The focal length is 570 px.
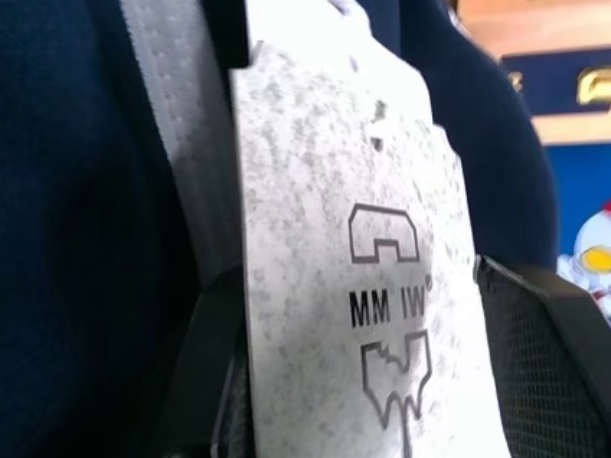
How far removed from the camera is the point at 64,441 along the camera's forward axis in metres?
0.07

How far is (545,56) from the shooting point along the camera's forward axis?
382mm

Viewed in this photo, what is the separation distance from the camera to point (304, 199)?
0.07 m

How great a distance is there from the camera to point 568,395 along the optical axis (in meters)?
0.06

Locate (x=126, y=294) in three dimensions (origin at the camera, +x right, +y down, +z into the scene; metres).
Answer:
(-0.024, 0.009, 0.076)

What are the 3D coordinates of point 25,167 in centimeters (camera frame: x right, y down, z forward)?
(-3.5, -0.8, 7.3)

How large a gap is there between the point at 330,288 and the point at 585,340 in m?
0.03

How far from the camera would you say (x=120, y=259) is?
0.08 m

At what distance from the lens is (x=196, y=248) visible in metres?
0.08

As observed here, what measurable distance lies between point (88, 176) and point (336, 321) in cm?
4.1

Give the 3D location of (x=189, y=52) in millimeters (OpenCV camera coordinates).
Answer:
(-18, -28, 92)

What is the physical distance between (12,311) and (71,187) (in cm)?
1.9

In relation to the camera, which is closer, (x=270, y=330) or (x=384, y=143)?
(x=270, y=330)

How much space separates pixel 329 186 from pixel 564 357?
0.121 feet

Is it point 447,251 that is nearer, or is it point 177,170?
point 177,170

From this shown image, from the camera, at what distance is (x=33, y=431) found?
6.5 centimetres

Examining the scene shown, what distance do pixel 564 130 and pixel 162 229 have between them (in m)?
0.42

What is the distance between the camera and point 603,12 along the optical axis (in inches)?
13.88

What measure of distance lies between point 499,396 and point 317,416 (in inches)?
1.32

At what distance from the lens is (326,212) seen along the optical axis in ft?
0.25
